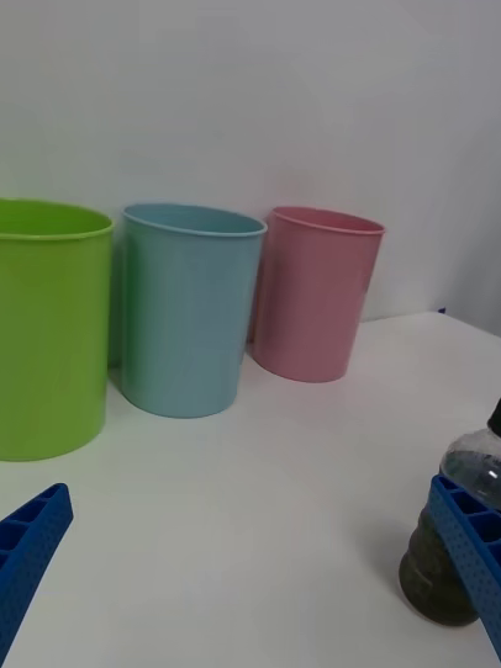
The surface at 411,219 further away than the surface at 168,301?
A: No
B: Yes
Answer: B
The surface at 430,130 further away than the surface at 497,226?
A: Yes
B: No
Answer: B
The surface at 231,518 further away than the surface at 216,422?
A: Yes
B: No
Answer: B
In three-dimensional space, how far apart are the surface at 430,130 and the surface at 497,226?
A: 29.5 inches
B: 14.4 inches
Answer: B
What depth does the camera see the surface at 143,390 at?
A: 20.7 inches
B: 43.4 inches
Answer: A
